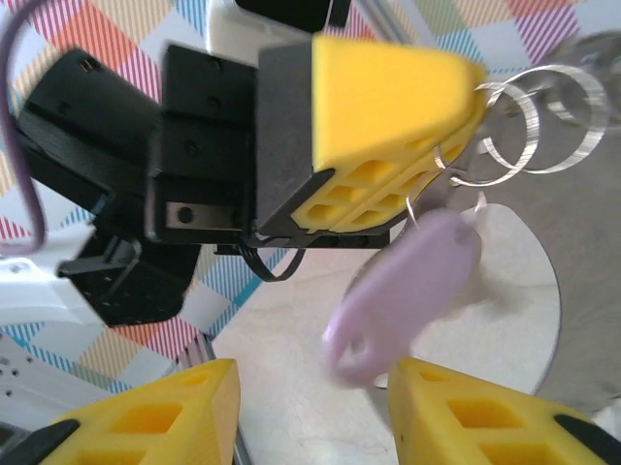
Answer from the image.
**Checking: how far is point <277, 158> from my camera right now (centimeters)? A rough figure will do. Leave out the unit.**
11

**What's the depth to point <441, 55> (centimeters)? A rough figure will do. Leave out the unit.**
8

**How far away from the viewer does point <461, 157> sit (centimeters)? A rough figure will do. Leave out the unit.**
9

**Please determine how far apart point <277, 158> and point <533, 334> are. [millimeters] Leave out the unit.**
357

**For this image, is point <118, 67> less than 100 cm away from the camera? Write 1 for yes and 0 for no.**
1

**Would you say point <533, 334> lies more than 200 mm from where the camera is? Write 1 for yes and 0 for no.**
1

